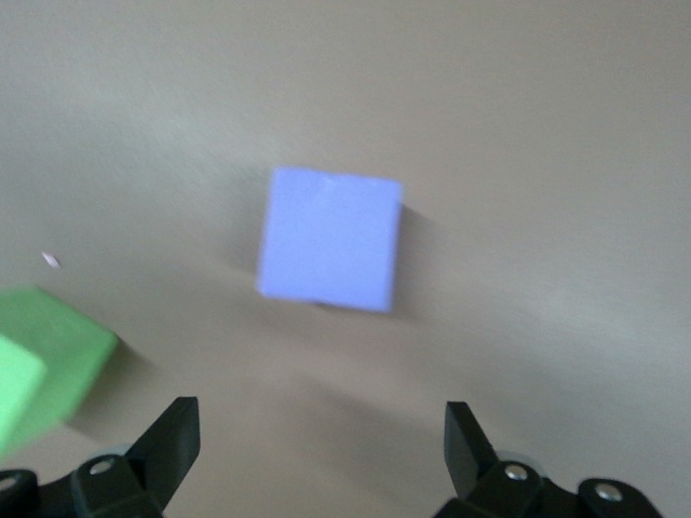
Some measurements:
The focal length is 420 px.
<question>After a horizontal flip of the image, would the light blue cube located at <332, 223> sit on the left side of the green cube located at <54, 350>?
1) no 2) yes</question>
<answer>2</answer>
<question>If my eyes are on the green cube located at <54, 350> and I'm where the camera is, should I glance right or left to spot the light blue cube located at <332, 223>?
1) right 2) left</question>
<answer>1</answer>
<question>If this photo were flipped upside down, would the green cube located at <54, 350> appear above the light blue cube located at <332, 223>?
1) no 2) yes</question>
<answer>2</answer>
